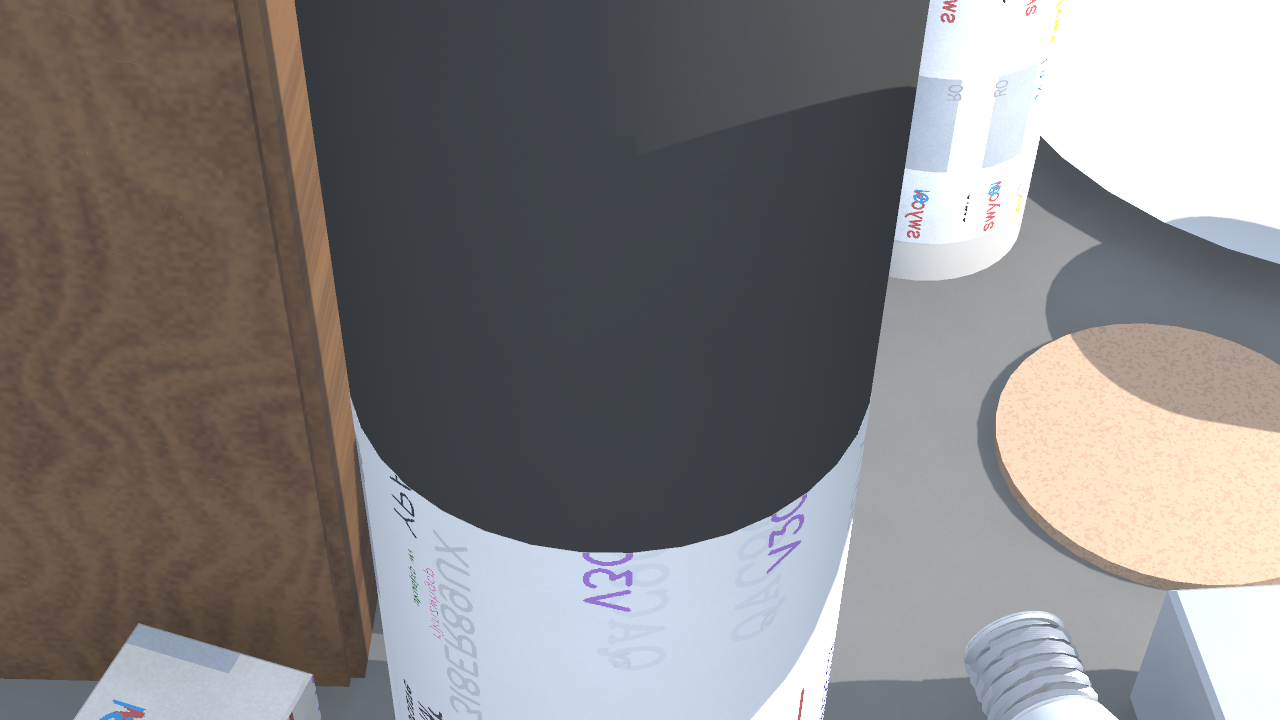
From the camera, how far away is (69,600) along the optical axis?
41.1 cm

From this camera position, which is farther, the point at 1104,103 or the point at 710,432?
the point at 1104,103

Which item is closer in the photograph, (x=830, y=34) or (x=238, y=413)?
(x=830, y=34)

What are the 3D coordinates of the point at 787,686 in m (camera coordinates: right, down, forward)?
(0.026, 0.058, 0.310)

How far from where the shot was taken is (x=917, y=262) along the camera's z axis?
54.0 cm

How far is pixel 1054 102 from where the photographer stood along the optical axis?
59.2 cm

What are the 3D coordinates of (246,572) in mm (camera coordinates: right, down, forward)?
(-90, 49, 403)

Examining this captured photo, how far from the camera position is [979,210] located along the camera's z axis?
20.83 inches

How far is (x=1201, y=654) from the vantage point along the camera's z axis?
0.389 m

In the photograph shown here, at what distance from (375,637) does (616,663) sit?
0.174m

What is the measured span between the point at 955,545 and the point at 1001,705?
0.075 m

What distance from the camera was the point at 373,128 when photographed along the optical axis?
0.737 ft

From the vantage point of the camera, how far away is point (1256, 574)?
1.501 feet

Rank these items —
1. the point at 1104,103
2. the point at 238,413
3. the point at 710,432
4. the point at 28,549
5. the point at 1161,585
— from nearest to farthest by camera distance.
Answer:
1. the point at 710,432
2. the point at 238,413
3. the point at 28,549
4. the point at 1161,585
5. the point at 1104,103

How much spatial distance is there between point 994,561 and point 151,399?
0.224 metres

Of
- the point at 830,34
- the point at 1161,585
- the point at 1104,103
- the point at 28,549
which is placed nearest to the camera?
the point at 830,34

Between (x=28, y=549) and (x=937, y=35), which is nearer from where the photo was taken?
(x=28, y=549)

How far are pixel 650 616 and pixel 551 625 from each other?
1.6 centimetres

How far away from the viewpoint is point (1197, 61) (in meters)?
0.627

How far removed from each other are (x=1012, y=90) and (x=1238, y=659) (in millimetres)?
184

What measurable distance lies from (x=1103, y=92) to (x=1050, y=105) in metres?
0.026

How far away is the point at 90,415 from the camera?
368 mm

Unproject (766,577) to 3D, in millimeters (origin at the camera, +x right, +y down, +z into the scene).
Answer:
(20, 35, 280)
